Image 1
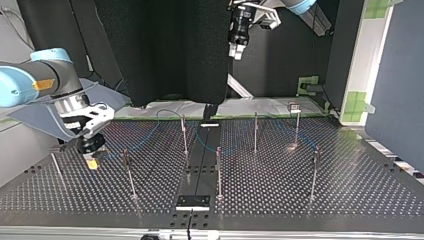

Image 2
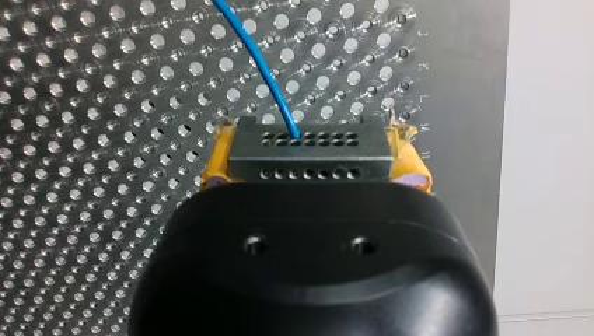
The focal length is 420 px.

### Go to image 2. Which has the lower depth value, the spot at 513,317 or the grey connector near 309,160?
the grey connector near 309,160

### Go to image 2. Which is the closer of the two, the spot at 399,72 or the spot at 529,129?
the spot at 399,72

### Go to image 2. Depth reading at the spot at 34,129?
304 millimeters

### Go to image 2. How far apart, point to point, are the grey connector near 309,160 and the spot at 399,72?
171 millimeters

